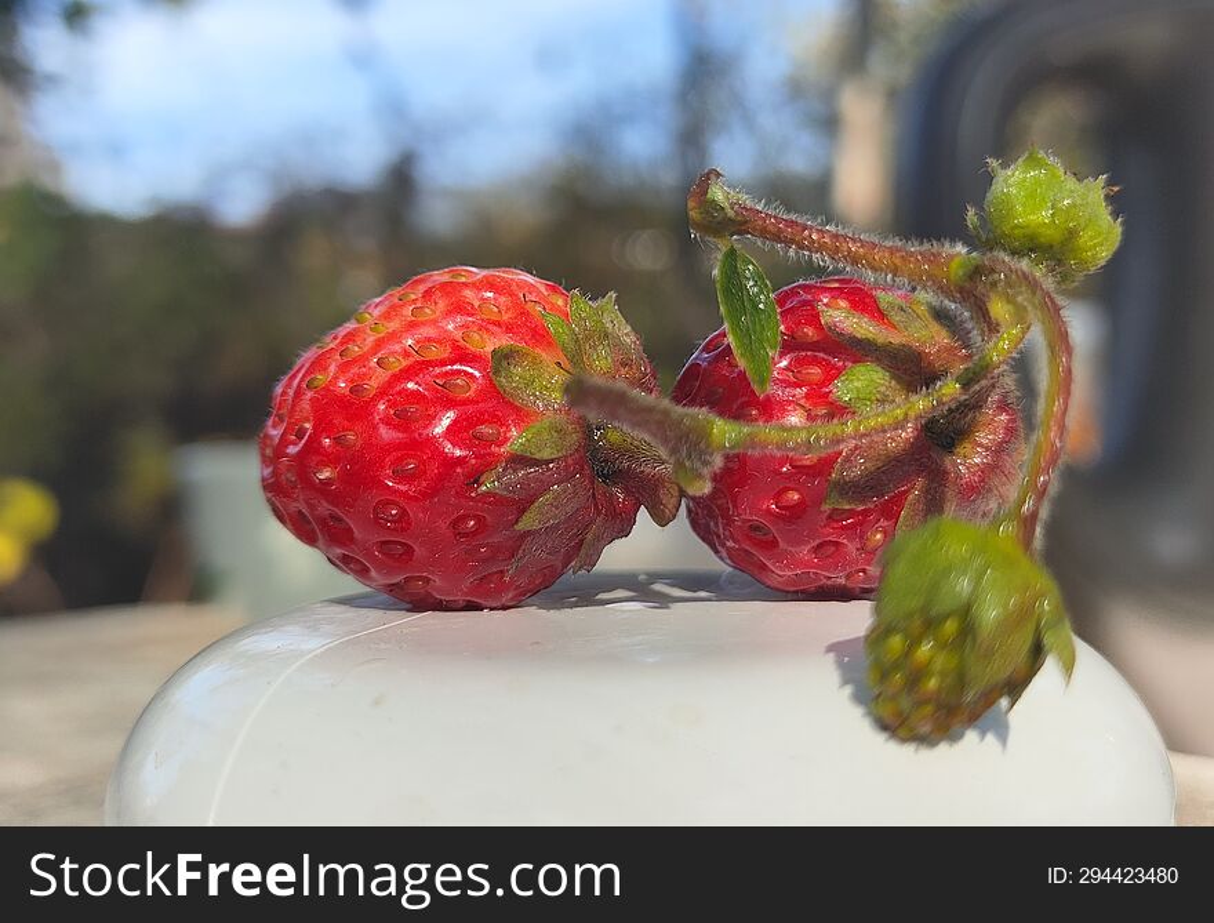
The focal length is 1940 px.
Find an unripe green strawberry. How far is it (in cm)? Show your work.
Pixel: (959, 627)
Endpoints: (893, 731), (1014, 538)
Size in the image = sqrt((1014 - 893)**2 + (731 - 538)**2) = 228 px
Real size ~ 1.4 cm
Depth = focal length * real size / size in the image = 1940 * 1.4 / 228 = 11.9 cm
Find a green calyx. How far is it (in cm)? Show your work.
Pixel: (573, 432)
Endpoints: (570, 294), (584, 567)
Size in the image = sqrt((584 - 570)**2 + (567 - 294)**2) = 273 px
Real size ~ 2.0 cm
Depth = focal length * real size / size in the image = 1940 * 2.0 / 273 = 14.2 cm
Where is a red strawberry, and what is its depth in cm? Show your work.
Pixel: (460, 440)
Endpoints: (265, 465), (654, 386)
Size in the image = sqrt((654 - 265)**2 + (465 - 386)**2) = 397 px
Real size ~ 2.9 cm
Depth = focal length * real size / size in the image = 1940 * 2.9 / 397 = 14.2 cm
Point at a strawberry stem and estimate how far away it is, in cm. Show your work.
Pixel: (735, 435)
Endpoints: (578, 410), (1017, 348)
Size in the image = sqrt((1017 - 578)**2 + (410 - 348)**2) = 443 px
Real size ~ 2.8 cm
Depth = focal length * real size / size in the image = 1940 * 2.8 / 443 = 12.3 cm
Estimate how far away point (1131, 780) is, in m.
0.134
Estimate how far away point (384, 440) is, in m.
0.143
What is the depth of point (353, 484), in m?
0.143
